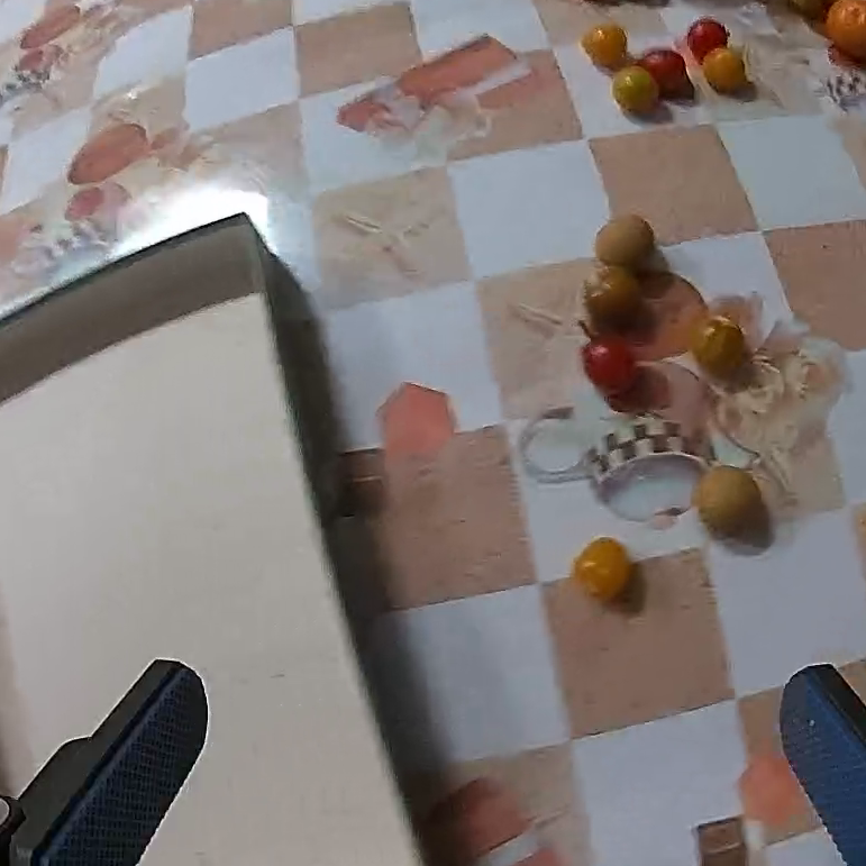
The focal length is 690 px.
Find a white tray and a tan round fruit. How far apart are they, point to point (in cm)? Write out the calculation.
White tray: at (111, 503), depth ≈ 26.9 cm
Tan round fruit: at (729, 503), depth ≈ 24.1 cm
Difference in the image plane ≈ 25.1 cm
Depth difference = 26.9 - 24.1 = 2.8 cm
Distance = √(difference in the image plane² + depth difference²) = √(25.1² + 2.8²) = 25.3 cm
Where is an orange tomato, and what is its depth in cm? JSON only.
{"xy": [860, 27], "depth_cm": 27.7}
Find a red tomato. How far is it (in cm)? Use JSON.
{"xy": [704, 37], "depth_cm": 28.7}
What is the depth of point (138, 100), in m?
0.32
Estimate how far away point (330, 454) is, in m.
0.27
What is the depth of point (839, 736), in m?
0.09
